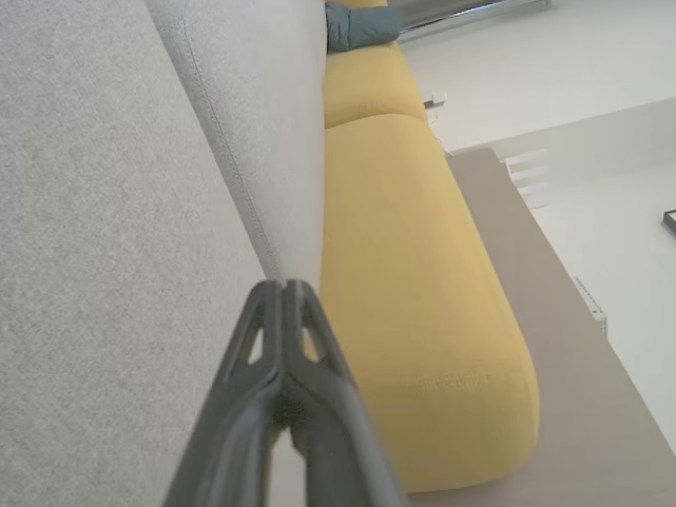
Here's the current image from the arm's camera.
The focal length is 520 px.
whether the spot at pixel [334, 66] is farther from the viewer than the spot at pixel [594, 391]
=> yes
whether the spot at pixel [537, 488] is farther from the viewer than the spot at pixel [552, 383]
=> no
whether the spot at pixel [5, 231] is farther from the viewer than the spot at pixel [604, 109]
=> no
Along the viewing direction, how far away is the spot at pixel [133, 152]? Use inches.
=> Roughly 11 in from the viewpoint.
